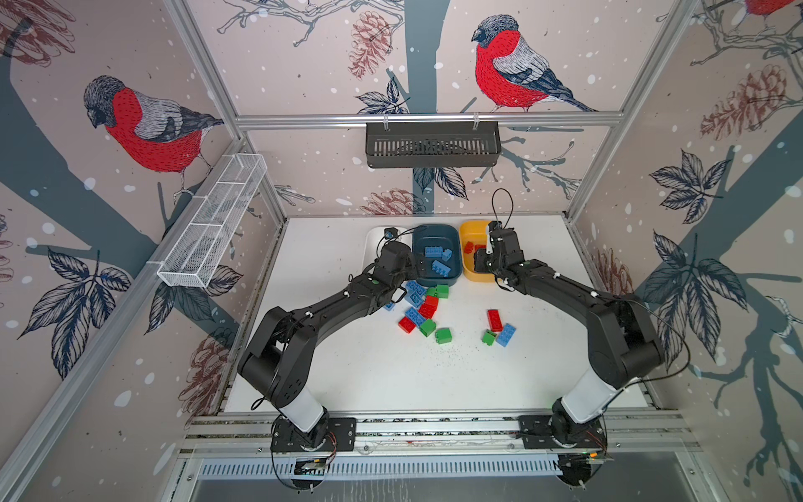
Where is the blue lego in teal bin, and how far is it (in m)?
(431, 250), 1.098 m
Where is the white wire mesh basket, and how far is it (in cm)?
(193, 258), 71.4 cm
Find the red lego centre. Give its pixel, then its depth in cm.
(428, 309), 95.0 cm
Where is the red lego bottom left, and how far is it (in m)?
(405, 323), 0.921 m
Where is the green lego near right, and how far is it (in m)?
(488, 337), 0.882 m
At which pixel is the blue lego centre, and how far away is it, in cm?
(413, 313), 94.5 cm
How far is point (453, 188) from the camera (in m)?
1.20
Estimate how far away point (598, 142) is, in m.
1.03
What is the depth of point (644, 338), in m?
0.48
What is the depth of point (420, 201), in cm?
123.2
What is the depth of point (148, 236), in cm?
66.4
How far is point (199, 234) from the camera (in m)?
0.76
